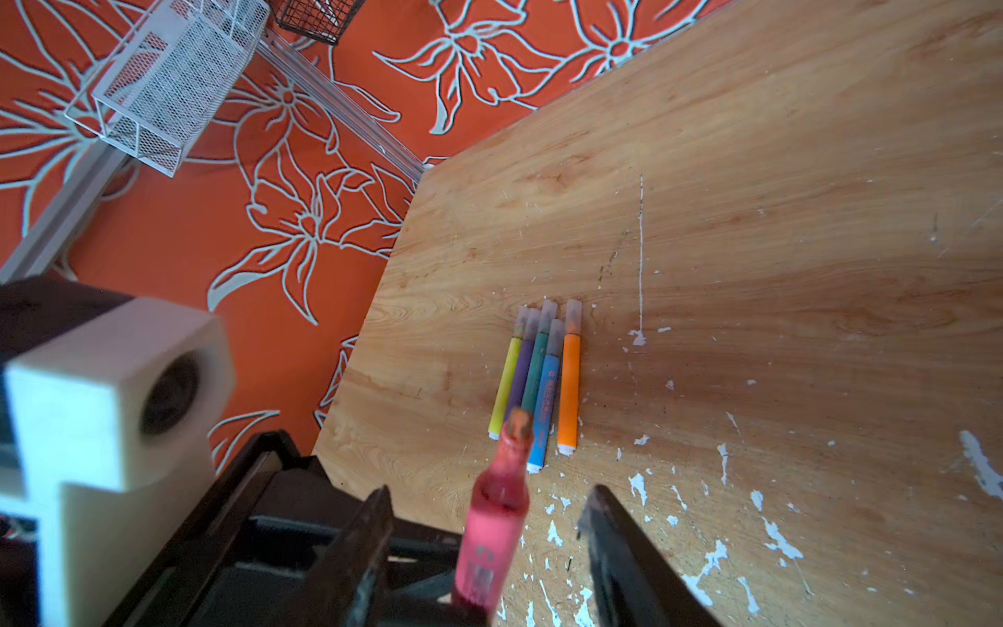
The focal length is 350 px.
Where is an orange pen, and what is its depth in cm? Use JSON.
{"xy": [572, 310], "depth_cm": 34.5}
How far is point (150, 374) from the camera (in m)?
0.075
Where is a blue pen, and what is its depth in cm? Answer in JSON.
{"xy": [555, 343], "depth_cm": 34.4}
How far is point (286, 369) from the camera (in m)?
0.653
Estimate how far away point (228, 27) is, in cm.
49.6
